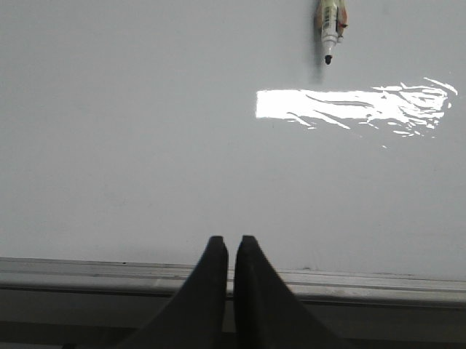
**How far must the arm move sideways so the gripper is aligned with the whiteboard located at <132, 131> (meters)? A rough figure will do. Tell me briefly.**
Should be 0.09 m left.

**In the end effector's frame, what displacement reaches the marker located at <329, 25> (meters)? A rough figure will do. Tell me briefly.**
0.09 m right, 0.07 m up and 0.25 m forward, gripper frame.

**What's the camera depth reading for the whiteboard located at <132, 131> (meters)? A rough figure will do. Tell me briefly.**
Depth: 0.32 m.

